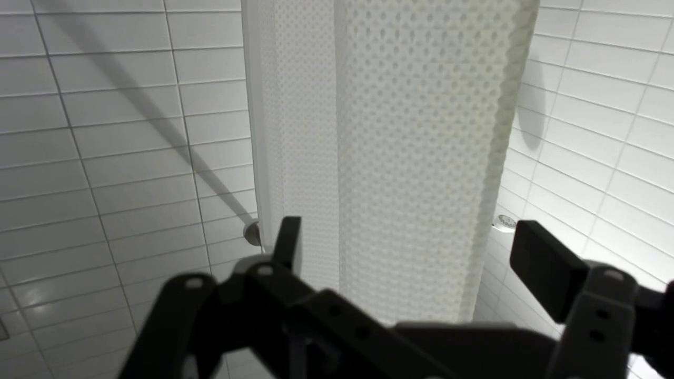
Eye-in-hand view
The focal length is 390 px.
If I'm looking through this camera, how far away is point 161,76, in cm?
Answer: 83.8 centimetres.
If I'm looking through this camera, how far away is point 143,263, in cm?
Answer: 100.6 centimetres.
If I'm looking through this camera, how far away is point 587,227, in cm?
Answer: 111.3 centimetres.
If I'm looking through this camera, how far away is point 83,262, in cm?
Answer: 94.6 centimetres.
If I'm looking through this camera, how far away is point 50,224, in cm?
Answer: 87.9 centimetres.
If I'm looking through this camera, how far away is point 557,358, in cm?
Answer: 7.4 centimetres.
